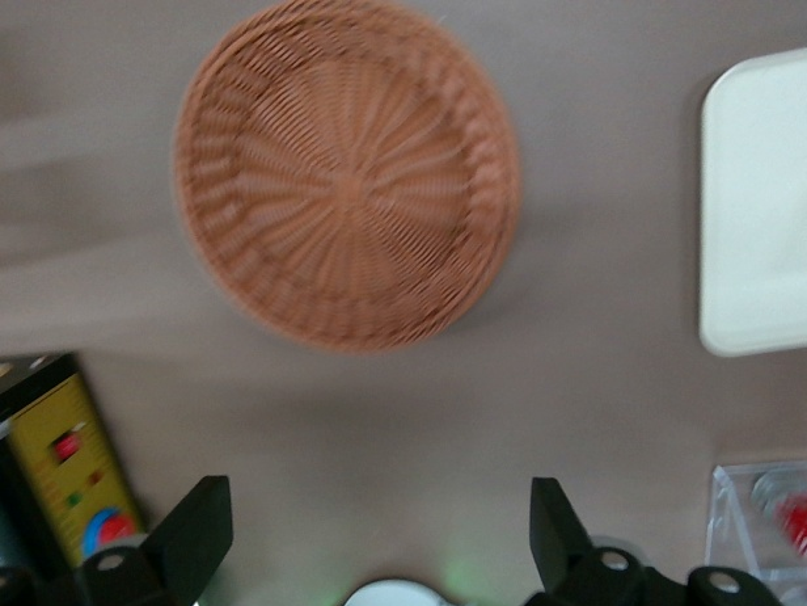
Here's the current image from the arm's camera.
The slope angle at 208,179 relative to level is 59°.
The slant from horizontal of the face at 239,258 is 56°.
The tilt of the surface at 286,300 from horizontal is 54°.
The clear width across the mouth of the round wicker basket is 276 mm.
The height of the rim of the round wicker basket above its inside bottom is 48 mm.
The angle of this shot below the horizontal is 69°.
